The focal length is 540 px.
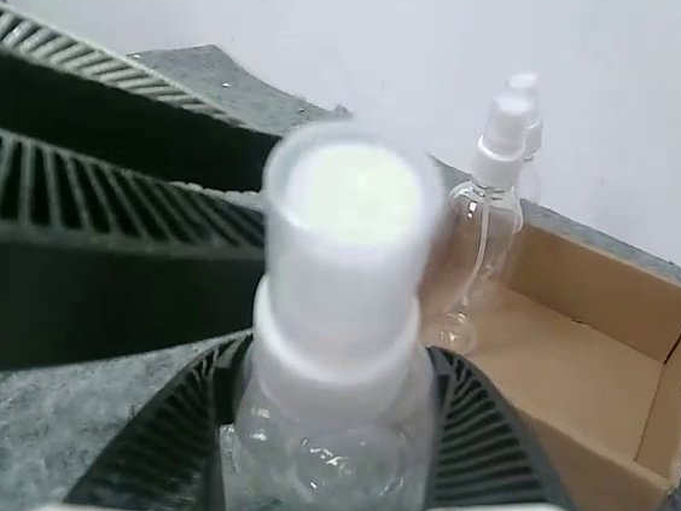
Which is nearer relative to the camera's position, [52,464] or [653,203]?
[52,464]

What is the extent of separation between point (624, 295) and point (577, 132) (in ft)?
0.662

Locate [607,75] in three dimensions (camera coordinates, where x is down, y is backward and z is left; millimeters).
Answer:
(-152, -454, -225)

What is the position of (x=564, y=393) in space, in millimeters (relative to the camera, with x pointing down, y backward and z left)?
(80, -318, -131)

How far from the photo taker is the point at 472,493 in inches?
3.26

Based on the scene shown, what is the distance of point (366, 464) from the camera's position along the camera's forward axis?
0.110 meters

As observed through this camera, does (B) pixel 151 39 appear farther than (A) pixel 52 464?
Yes

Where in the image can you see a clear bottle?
(336, 354)

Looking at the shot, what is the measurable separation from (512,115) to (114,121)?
21.5cm

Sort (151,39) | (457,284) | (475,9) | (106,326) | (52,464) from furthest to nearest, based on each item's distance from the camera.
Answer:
(151,39), (475,9), (457,284), (52,464), (106,326)

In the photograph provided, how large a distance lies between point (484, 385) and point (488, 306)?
0.924 feet

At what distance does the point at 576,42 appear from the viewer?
0.460 meters

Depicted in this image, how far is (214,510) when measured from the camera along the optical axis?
87 mm

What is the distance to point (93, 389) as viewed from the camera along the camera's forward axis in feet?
0.886

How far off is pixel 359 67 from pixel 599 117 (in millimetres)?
267

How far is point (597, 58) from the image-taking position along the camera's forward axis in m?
0.454

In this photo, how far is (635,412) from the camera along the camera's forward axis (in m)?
0.309

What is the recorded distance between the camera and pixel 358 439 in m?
0.108
